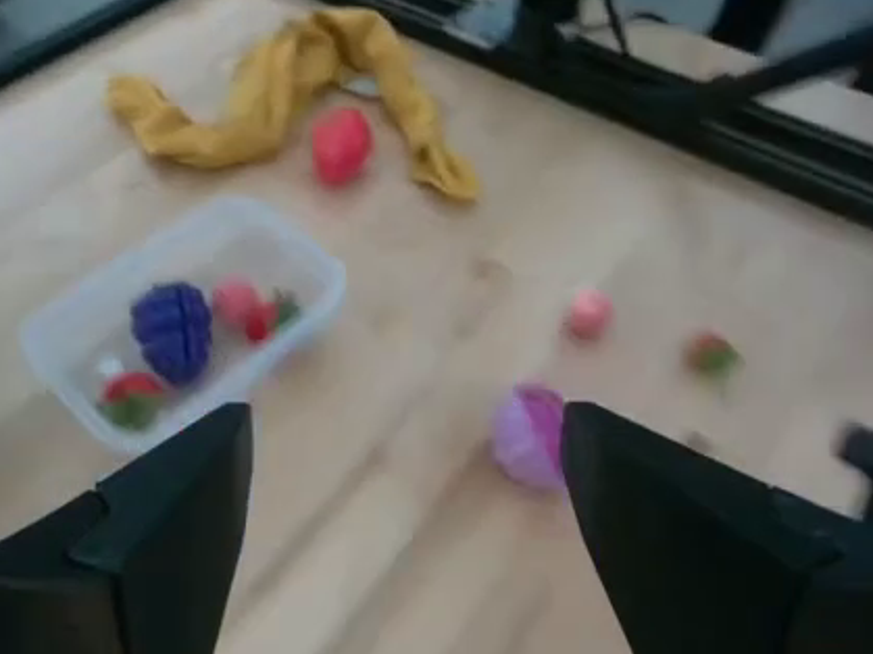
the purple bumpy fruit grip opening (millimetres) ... 45
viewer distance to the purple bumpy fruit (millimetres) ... 401
